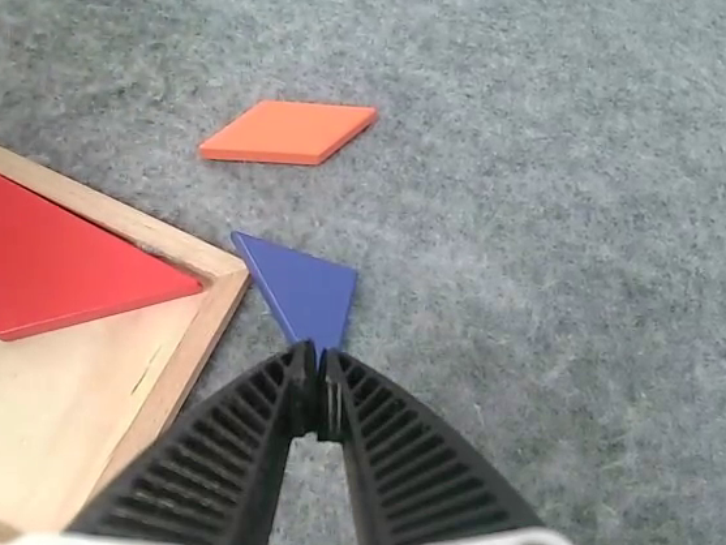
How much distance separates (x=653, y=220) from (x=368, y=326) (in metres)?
0.132

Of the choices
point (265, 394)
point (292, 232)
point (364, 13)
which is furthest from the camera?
point (364, 13)

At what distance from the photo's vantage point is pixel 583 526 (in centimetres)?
20.7

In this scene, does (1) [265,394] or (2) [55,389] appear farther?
(2) [55,389]

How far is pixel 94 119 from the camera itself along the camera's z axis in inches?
9.51

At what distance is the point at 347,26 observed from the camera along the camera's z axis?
0.905 ft

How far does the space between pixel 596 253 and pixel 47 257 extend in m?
0.211

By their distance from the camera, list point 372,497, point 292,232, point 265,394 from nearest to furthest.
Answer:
1. point 372,497
2. point 265,394
3. point 292,232

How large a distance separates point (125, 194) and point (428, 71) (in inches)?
5.66

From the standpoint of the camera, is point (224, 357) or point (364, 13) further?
point (364, 13)

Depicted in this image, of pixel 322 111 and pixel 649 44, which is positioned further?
pixel 649 44

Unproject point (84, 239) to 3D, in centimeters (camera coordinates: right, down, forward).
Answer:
(-10.1, -1.2, 21.2)

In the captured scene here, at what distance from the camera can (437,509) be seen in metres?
0.086

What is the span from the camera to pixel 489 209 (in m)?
0.249

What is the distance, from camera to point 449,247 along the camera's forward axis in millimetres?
240

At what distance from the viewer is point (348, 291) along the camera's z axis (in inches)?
8.54

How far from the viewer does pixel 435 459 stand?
3.82 inches

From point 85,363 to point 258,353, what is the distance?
59mm

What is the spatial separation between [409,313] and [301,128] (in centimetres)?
8.9

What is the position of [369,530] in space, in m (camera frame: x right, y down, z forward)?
(0.001, 0.037, 0.086)

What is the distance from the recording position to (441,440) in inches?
4.02

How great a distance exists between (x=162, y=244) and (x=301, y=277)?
5.4cm

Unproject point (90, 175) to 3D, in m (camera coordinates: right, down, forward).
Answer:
(-0.108, -0.039, 0.232)
